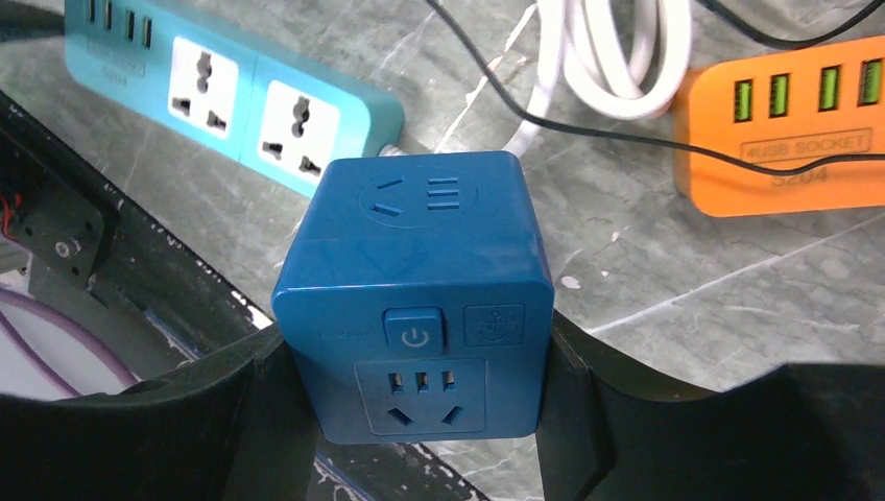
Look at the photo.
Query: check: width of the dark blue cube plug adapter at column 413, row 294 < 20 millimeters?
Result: no
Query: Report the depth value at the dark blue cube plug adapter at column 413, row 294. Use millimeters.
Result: around 94 millimeters
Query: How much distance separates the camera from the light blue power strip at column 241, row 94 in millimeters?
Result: around 190 millimeters
